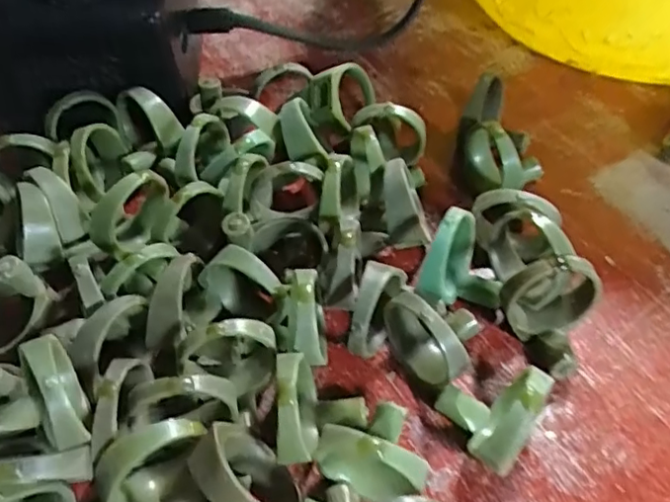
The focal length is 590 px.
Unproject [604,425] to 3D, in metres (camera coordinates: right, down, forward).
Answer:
(0.072, 0.047, 0.159)

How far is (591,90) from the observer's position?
244 mm

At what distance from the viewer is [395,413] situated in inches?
6.12

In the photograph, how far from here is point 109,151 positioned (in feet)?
0.706

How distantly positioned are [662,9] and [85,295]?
20.4 cm

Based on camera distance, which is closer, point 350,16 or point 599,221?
point 599,221

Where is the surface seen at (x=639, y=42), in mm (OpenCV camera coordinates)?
(111, -75, 214)

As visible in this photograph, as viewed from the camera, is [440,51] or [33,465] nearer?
[33,465]

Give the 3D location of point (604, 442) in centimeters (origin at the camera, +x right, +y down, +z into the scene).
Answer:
(7.1, 5.0, 15.6)

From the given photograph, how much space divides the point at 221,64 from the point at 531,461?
205mm

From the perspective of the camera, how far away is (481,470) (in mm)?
152

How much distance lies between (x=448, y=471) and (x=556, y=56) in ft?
0.586

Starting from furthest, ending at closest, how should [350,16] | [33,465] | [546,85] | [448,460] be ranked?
[350,16] > [546,85] > [448,460] > [33,465]

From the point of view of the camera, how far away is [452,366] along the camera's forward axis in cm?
15.2

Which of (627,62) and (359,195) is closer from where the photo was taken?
(359,195)

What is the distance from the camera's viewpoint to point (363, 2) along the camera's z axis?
28.4 cm

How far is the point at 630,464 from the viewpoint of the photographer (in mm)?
152

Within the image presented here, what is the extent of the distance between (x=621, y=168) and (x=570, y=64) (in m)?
0.061

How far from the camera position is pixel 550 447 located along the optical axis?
155 millimetres

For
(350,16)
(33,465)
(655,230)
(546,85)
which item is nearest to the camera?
(33,465)

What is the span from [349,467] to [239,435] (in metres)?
0.029

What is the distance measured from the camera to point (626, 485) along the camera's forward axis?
14.9 centimetres

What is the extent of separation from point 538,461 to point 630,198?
10.4cm
